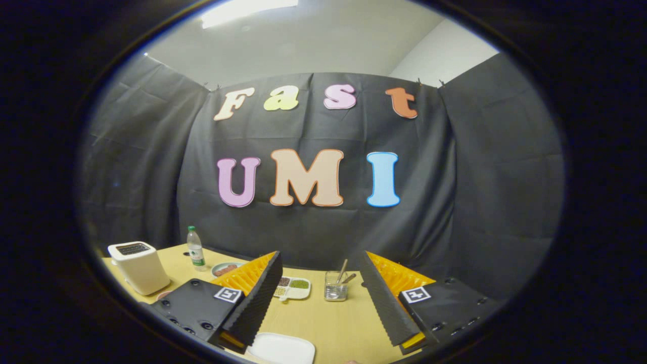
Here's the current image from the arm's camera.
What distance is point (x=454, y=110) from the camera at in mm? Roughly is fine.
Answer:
737 mm.
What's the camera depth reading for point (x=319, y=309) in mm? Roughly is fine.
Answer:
377 mm.
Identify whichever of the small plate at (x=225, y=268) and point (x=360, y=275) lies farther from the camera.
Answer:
Point (x=360, y=275).
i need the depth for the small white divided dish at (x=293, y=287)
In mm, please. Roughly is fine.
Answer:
489 mm.
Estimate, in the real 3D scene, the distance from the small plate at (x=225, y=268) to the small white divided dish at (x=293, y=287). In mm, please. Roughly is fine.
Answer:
315 mm.
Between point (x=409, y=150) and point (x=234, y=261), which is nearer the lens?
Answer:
Point (x=234, y=261).
